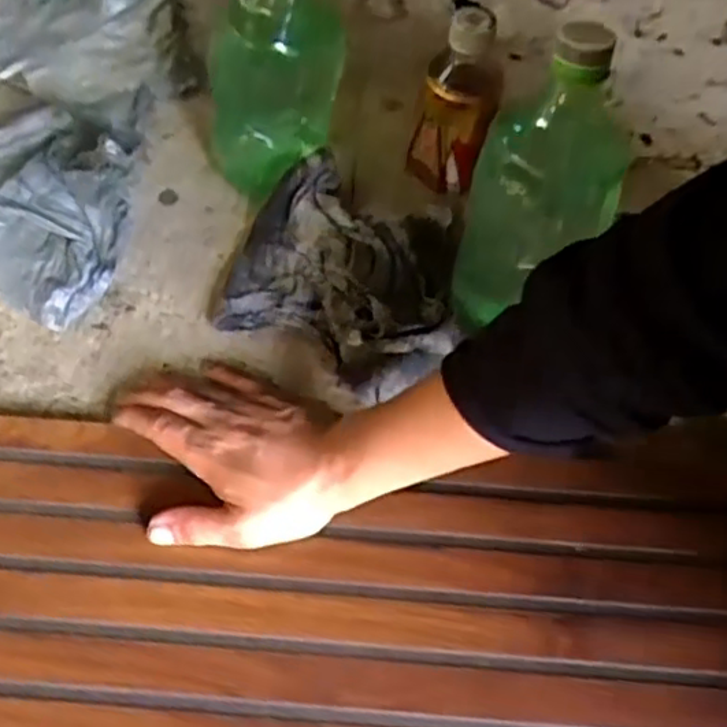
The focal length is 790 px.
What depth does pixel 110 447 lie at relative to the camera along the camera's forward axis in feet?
1.545

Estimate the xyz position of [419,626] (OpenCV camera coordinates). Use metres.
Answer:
(0.030, 0.140, 0.423)

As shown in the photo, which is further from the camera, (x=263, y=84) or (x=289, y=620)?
(x=263, y=84)

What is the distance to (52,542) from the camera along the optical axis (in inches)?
17.26

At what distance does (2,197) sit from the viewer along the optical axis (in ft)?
1.795

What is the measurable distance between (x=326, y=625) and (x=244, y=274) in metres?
0.251

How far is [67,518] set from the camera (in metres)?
0.447

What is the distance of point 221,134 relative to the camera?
57.5 cm

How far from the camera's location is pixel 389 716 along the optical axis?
0.400 metres

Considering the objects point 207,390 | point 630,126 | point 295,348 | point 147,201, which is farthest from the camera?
point 630,126

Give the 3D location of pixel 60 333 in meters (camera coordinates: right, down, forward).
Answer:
(-0.208, -0.021, 0.533)

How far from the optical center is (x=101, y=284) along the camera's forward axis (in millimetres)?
532

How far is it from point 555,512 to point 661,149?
358mm

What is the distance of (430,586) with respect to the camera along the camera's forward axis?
43.4 cm

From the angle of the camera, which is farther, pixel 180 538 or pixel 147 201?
pixel 147 201

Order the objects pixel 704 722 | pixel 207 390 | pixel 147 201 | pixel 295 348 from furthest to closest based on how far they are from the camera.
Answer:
1. pixel 147 201
2. pixel 295 348
3. pixel 207 390
4. pixel 704 722

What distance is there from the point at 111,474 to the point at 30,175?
0.807 ft

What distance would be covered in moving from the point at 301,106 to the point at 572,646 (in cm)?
39.0

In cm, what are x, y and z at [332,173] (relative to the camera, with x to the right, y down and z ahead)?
(-2.4, -14.2, 58.5)

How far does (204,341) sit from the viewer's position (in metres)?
0.532

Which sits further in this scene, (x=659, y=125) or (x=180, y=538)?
(x=659, y=125)

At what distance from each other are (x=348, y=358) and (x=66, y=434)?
180mm

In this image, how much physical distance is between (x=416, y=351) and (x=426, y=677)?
19.2 cm
